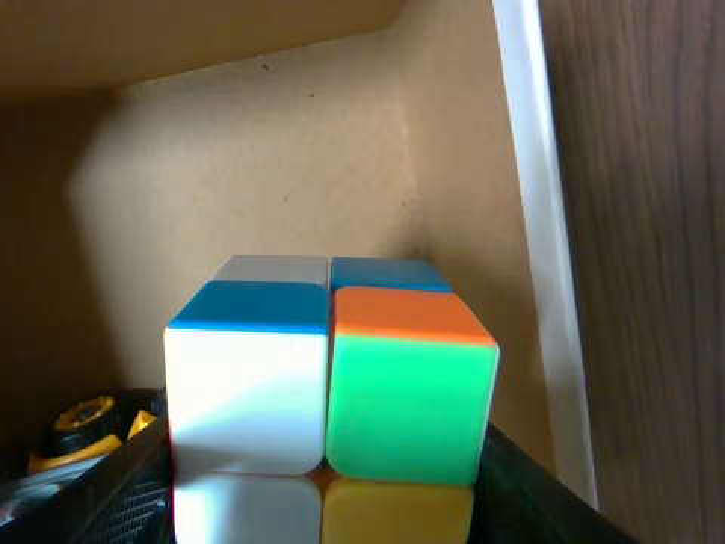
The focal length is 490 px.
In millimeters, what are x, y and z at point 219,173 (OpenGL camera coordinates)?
(-55, 38, -184)

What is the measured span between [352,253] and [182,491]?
129 mm

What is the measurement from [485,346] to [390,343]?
1.4 centimetres

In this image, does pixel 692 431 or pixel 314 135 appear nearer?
pixel 314 135

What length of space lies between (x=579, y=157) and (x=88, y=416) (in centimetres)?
21.7

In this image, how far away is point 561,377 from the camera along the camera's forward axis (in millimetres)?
116

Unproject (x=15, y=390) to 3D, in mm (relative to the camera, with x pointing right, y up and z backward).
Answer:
(-142, -49, -189)

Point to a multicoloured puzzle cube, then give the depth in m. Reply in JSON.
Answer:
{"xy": [327, 401], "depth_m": 0.077}

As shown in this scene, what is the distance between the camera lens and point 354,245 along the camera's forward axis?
0.20m

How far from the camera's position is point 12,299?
18.2 cm

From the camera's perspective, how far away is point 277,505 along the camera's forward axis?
8.0cm

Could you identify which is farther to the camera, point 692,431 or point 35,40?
point 692,431

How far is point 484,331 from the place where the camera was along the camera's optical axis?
0.261ft

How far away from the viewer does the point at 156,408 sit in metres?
0.19

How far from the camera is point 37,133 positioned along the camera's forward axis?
0.561ft

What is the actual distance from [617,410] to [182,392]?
21.2 cm

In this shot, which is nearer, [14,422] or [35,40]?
[35,40]

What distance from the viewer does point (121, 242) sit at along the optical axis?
184 mm
